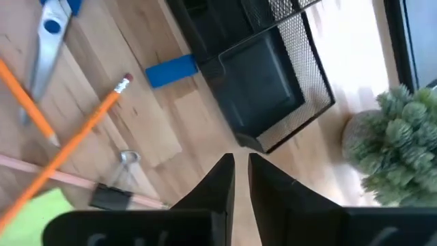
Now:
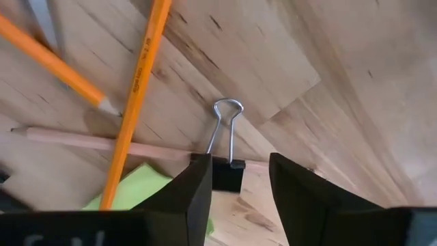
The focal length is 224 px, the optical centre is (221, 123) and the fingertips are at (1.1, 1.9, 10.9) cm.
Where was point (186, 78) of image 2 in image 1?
[110, 135]
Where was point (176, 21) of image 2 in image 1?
[115, 106]
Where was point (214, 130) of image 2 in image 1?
[118, 170]
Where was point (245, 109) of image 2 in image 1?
[140, 159]
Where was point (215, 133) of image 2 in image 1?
[118, 172]
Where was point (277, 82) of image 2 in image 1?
[160, 147]
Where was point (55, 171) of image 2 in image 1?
out of view
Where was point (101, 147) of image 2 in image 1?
[27, 170]
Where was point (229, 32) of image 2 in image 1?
[141, 117]
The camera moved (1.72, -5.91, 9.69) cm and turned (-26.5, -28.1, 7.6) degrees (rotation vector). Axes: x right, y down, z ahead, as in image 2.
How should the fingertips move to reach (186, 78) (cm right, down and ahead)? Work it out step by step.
In image 1: (110, 135)
Lens distortion: small
Without the rotation = (110, 135) rotated by (26.5, 28.1, -7.6) degrees = (221, 36)
Parallax in y = 36 − 78 = -42 px
Pixels from centre = 36 − 123 = -87 px
Depth = (focal length × move down − pixels from centre × move ahead) / parallax = (224 × (-5.91) − (-87) × 9.69) / (-42) = (-1323.84 − (-843.03)) / (-42) = -480.81 / (-42) = 11.4 cm
Right of the camera = (x − centre x) × depth / focal length = (186 − 221) × 11.4 / 224 = -1.8 cm
Down from the camera = (y − centre y) × depth / focal length = (78 − 123) × 11.4 / 224 = -2.3 cm
From the fingertips = (right, down, depth) − fingertips = (-1.8, -2.3, 11.4) − (1.1, 1.9, 10.9) = (-2.9, -4.2, 0.5) cm
Between the fingers? no
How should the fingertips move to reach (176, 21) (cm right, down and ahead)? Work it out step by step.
In image 1: (115, 106)
Lens distortion: small
Without the rotation = (115, 106) rotated by (26.5, 28.1, -7.6) degrees = (219, 4)
Parallax in x = 219 − 176 = 43 px
Pixels from centre = 219 − 221 = -2 px
Depth = (focal length × move right − pixels from centre × move ahead) / parallax = (224 × 1.72 − (-2) × 9.69) / 43 = (385.28 − (-19.38)) / 43 = 404.66 / 43 = 9.4 cm
Right of the camera = (x − centre x) × depth / focal length = (176 − 221) × 9.4 / 224 = -1.9 cm
Down from the camera = (y − centre y) × depth / focal length = (21 − 123) × 9.4 / 224 = -4.3 cm
From the fingertips = (right, down, depth) − fingertips = (-1.9, -4.3, 9.4) − (1.1, 1.9, 10.9) = (-3.0, -6.2, -1.5) cm
Between the fingers? no
